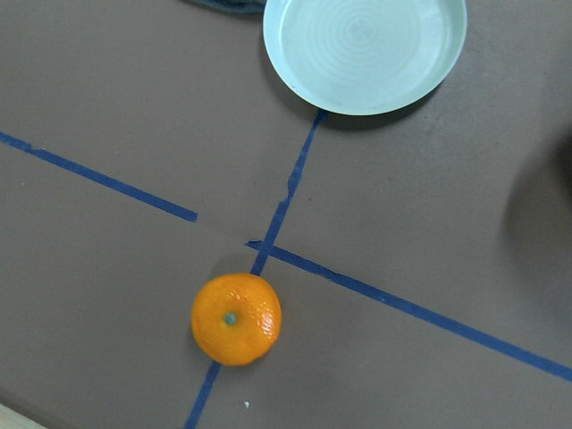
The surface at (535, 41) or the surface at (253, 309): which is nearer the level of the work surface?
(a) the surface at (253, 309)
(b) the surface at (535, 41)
b
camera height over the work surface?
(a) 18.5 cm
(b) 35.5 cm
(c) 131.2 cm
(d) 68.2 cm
b
